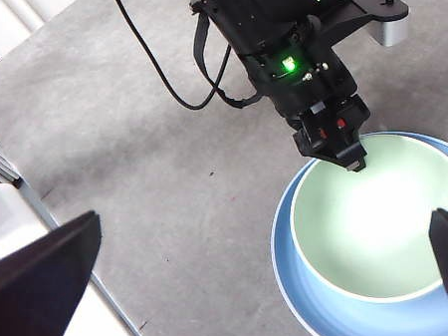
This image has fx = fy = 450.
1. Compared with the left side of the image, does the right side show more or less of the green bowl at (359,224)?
more
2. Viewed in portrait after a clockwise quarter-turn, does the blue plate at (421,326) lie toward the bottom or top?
bottom
